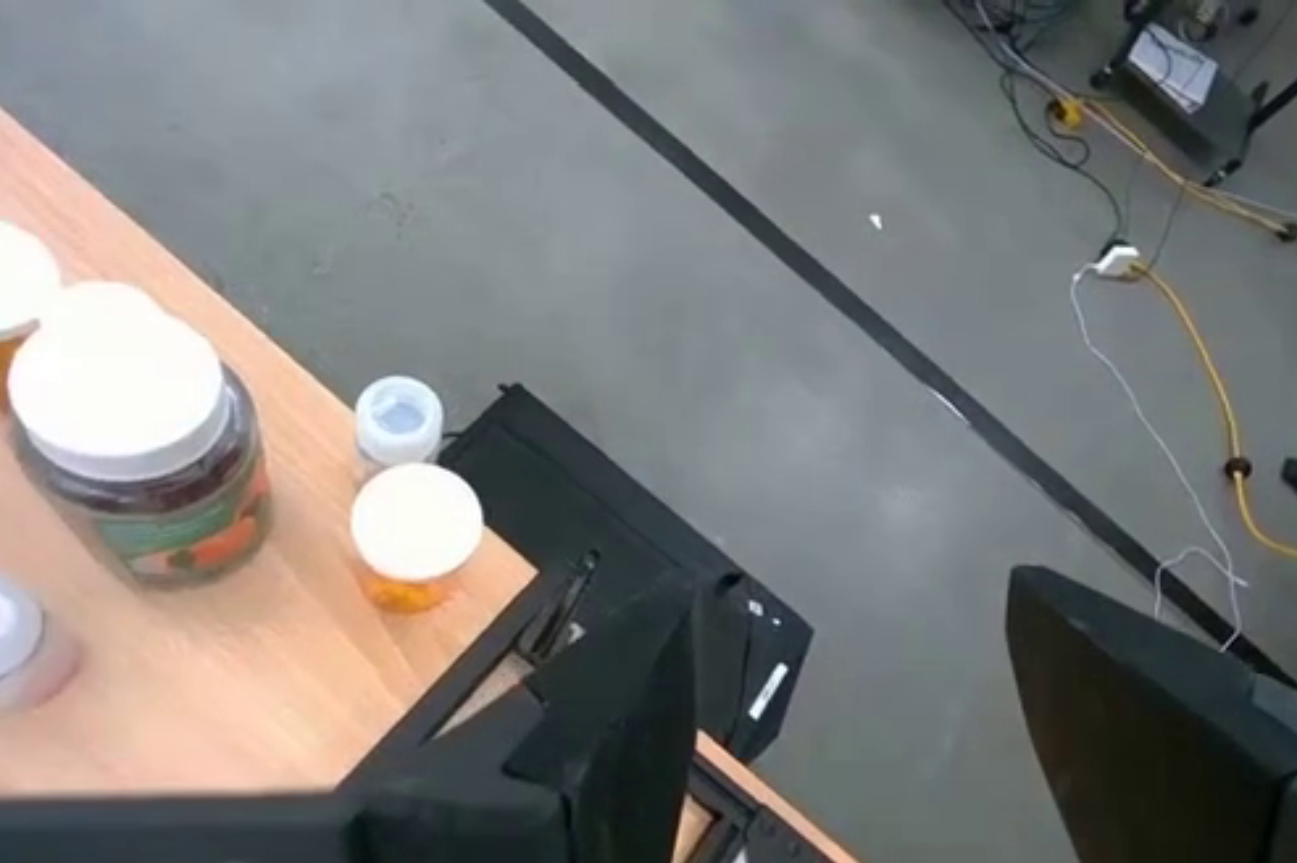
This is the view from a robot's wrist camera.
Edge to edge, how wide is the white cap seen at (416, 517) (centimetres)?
My estimate is 4.5 cm.
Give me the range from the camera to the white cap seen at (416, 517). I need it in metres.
Maybe 0.313 m.
